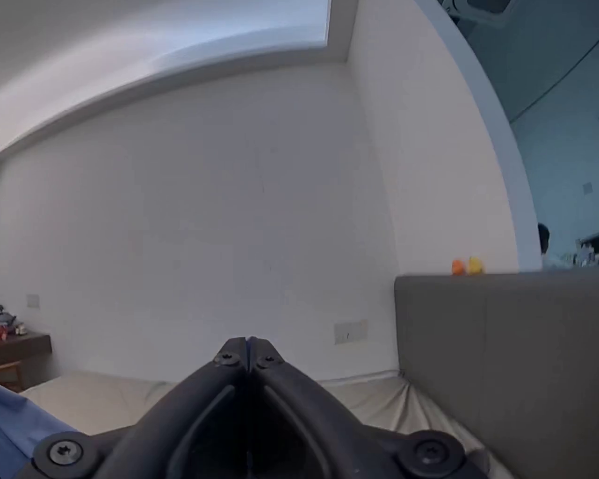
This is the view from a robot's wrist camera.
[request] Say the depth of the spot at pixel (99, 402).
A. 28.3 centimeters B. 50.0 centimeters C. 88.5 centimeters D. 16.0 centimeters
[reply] C. 88.5 centimeters
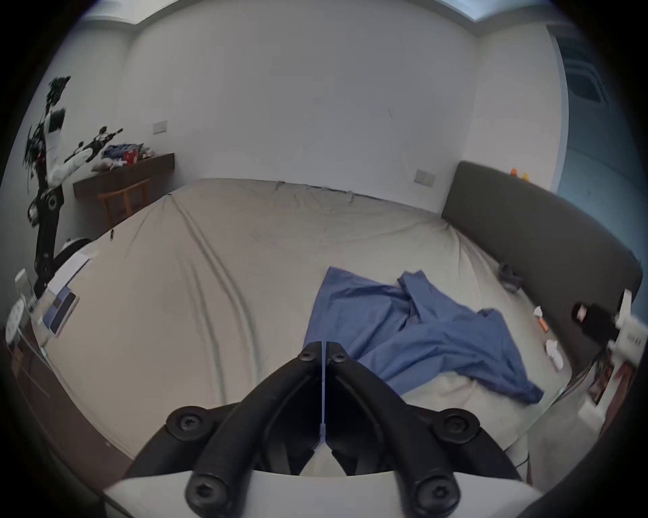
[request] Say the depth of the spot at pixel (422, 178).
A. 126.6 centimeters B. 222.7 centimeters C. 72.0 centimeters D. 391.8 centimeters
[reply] A. 126.6 centimeters
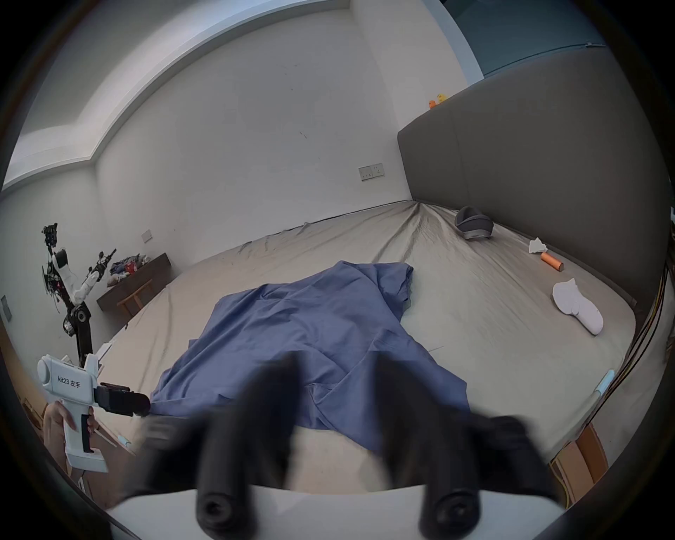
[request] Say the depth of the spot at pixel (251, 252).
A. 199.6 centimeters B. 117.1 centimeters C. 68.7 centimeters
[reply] B. 117.1 centimeters
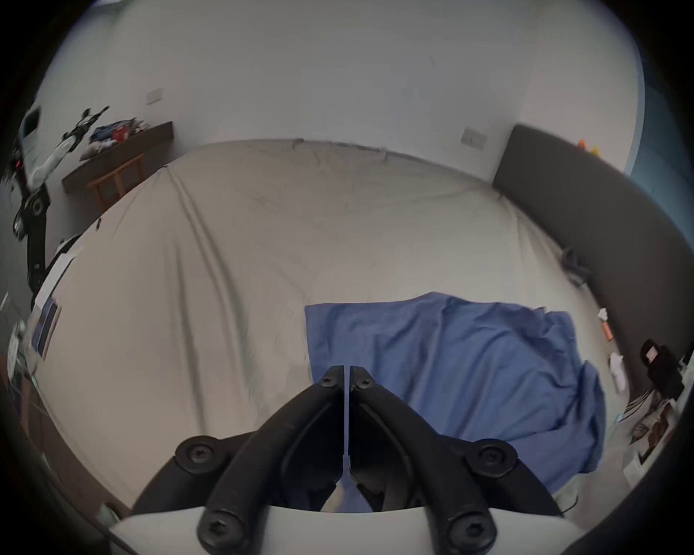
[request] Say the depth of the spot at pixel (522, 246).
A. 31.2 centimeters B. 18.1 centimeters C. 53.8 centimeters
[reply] C. 53.8 centimeters
